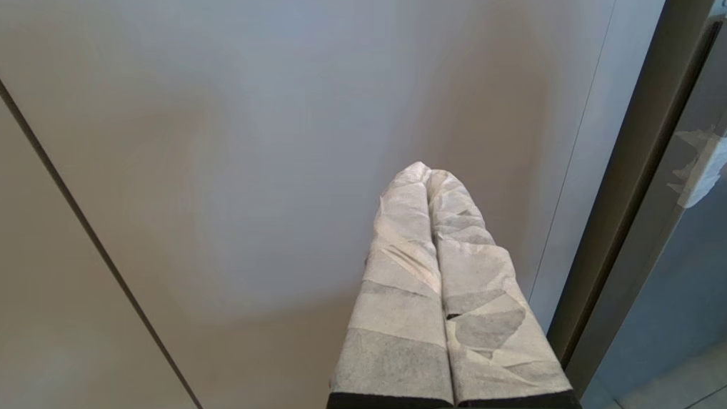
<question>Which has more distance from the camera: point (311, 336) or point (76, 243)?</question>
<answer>Point (311, 336).</answer>
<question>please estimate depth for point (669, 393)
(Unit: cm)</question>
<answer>94.0 centimetres.</answer>
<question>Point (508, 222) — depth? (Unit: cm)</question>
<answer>54.9 centimetres.</answer>
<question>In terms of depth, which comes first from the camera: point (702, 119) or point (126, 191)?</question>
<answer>Point (126, 191).</answer>
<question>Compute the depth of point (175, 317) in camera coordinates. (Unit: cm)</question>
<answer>44.4 centimetres.</answer>
